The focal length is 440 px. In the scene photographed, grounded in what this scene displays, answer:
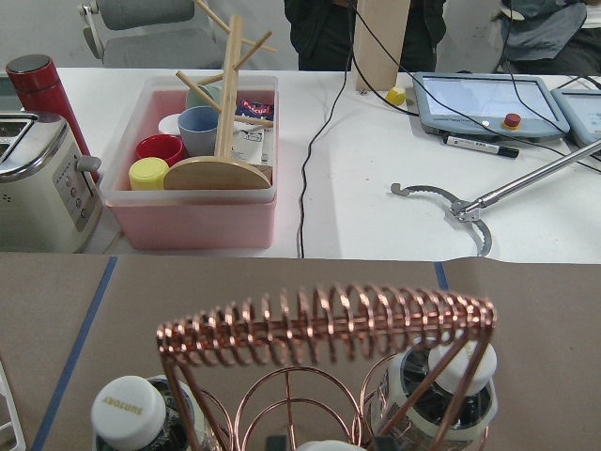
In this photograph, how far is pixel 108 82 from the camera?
1.051m

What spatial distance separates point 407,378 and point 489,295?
30.6 cm

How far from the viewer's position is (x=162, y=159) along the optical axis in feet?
2.172

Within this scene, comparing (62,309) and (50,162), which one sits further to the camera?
(50,162)

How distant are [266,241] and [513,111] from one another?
619 mm

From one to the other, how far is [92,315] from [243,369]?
18.4 cm

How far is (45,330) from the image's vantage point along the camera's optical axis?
46.9 centimetres

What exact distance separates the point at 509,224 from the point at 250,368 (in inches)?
20.47

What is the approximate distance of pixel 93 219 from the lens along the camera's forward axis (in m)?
0.678

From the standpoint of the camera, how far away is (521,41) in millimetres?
1700

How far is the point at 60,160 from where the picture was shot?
0.581m

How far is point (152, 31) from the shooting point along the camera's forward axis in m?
2.040

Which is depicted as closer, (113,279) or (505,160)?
(113,279)

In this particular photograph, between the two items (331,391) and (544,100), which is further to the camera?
(544,100)

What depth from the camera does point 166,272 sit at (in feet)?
1.723

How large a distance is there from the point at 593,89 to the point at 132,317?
1103 millimetres

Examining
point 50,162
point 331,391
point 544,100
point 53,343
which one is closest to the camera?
point 331,391

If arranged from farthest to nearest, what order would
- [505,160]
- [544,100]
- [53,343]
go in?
1. [544,100]
2. [505,160]
3. [53,343]

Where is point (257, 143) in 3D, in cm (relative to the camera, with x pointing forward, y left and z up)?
(70.3, 7.0, 13.6)

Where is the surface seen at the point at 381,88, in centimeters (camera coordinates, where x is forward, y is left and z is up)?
(101.7, -18.8, 32.4)

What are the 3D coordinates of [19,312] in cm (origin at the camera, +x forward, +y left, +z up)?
(48.4, 31.3, -9.4)

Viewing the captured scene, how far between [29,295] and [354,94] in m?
0.782

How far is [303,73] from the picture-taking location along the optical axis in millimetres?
1089
